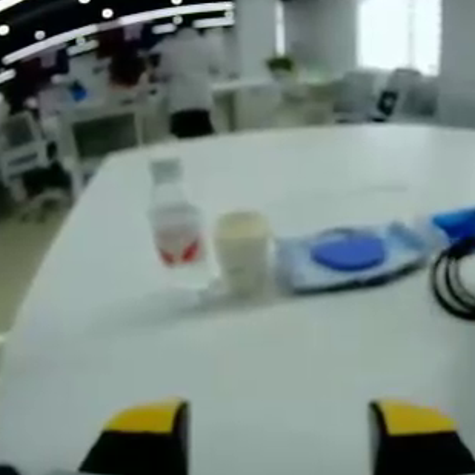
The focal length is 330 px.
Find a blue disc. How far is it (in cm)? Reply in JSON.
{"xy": [343, 249], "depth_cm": 44.0}
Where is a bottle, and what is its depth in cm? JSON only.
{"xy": [176, 215], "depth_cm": 31.2}
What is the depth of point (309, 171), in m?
0.72
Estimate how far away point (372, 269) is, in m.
0.41
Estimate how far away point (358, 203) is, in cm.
58.2
